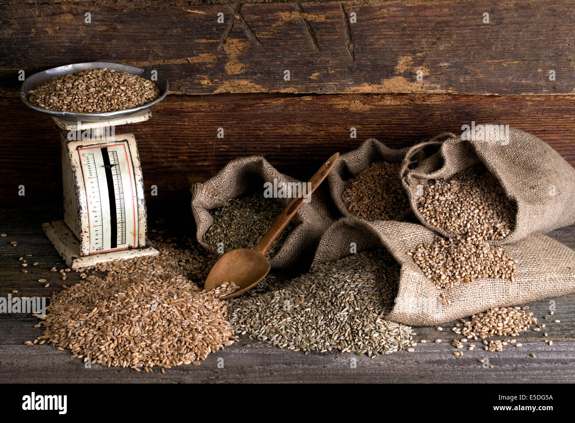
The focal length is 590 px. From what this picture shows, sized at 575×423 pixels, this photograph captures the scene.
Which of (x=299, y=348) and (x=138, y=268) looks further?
(x=138, y=268)

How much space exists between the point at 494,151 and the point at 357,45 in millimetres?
651

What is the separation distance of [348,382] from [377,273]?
423mm

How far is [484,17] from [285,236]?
111 cm

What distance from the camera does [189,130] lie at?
246cm

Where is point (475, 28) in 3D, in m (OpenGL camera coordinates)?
(0.71, 0.69, -2.24)

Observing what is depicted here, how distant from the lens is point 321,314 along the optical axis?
1.83m

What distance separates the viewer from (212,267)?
2.04 meters

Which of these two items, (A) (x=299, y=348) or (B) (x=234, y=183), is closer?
(A) (x=299, y=348)

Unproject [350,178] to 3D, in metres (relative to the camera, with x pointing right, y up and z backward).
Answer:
(0.25, 0.13, -2.30)

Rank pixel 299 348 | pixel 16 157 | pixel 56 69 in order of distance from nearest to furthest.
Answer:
1. pixel 299 348
2. pixel 56 69
3. pixel 16 157

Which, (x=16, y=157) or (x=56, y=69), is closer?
(x=56, y=69)

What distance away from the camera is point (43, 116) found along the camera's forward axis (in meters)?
2.43

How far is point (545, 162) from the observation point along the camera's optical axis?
212 cm

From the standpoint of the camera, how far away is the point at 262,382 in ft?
5.43

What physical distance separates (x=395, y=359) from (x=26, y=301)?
1.20 m

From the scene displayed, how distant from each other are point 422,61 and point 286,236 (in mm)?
861

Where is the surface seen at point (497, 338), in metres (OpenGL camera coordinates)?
(0.64, -0.38, -1.80)

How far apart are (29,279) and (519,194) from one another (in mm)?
1728

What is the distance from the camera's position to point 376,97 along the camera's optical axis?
239 cm

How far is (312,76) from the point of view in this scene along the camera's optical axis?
2324 millimetres

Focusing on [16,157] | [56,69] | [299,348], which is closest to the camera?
[299,348]

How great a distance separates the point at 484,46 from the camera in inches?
89.4
